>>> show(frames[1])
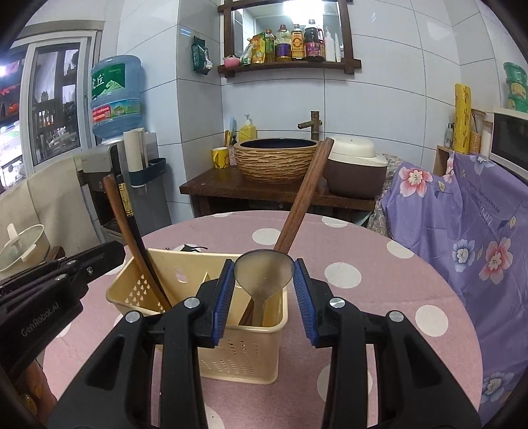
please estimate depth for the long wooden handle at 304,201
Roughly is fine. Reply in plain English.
The long wooden handle at 304,201 lies at roughly 15 cm from the camera.
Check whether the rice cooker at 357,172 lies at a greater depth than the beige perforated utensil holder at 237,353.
Yes.
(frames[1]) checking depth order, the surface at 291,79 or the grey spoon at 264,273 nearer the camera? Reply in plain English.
Comparing how far the surface at 291,79 and the grey spoon at 264,273 are from the camera, the nearer is the grey spoon at 264,273.
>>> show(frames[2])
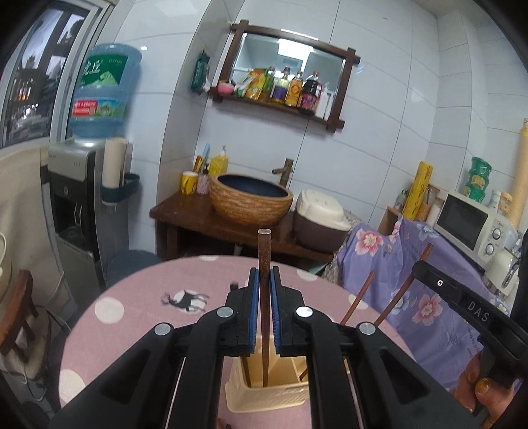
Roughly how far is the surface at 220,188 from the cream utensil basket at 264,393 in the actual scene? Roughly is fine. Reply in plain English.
A straight line from the surface at 220,188 to the cream utensil basket at 264,393 would be 72 cm long.
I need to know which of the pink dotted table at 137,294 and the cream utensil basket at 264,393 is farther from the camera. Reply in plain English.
Of the pink dotted table at 137,294 and the cream utensil basket at 264,393, the one farther from the camera is the pink dotted table.
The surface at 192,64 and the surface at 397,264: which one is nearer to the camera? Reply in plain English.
Comparing how far the surface at 192,64 and the surface at 397,264 are from the camera, the nearer is the surface at 192,64.
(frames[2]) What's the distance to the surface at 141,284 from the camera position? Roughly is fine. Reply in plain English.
The surface at 141,284 is at a depth of 40 cm.
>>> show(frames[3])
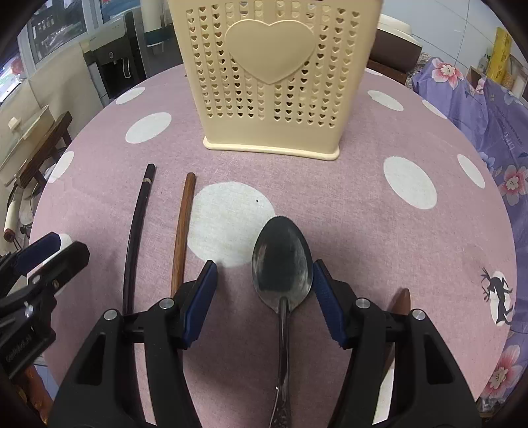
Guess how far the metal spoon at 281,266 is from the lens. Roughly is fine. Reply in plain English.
The distance from the camera to the metal spoon at 281,266 is 11 cm.
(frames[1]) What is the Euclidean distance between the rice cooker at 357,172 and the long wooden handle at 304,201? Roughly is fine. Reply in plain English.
As the crow flies, the rice cooker at 357,172 to the long wooden handle at 304,201 is 51 cm.
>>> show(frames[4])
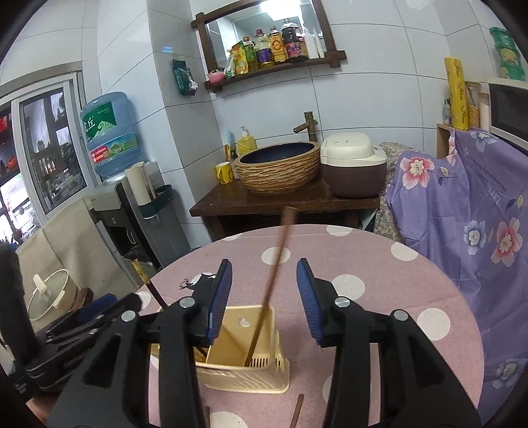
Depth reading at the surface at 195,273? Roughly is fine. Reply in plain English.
The distance between the lens and the surface at 195,273 is 49 cm.
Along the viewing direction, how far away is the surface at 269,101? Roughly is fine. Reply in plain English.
From the viewpoint of this photo, the surface at 269,101 is 98 cm away.
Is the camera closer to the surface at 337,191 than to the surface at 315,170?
Yes.
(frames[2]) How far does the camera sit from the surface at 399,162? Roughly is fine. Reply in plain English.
The estimated depth of the surface at 399,162 from the camera is 107 cm.
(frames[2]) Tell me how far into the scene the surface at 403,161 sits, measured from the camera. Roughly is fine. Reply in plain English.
Looking through the camera, the surface at 403,161 is about 107 cm away.
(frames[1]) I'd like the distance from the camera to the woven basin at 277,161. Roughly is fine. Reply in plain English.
The camera is separated from the woven basin at 277,161 by 70 cm.
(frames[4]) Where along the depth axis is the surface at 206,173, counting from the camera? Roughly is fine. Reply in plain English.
Measured from the camera, the surface at 206,173 is 102 cm away.
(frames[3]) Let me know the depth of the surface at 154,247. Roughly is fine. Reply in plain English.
In camera coordinates, the surface at 154,247 has a depth of 13 cm.
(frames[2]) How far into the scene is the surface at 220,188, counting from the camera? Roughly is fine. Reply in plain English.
The surface at 220,188 lies at roughly 78 cm from the camera.
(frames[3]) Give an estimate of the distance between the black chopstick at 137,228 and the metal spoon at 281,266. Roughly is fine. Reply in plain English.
Measured point to point, the black chopstick at 137,228 and the metal spoon at 281,266 are 11 cm apart.
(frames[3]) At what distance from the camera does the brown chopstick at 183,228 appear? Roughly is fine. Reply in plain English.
The range from the camera to the brown chopstick at 183,228 is 14 cm.
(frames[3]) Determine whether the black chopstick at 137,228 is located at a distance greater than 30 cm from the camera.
No.
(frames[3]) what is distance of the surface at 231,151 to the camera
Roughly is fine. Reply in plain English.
Relative to the camera, the surface at 231,151 sits at a depth of 18 cm.
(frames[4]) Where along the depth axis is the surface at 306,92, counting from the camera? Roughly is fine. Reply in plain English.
The distance between the camera and the surface at 306,92 comes out to 90 cm.
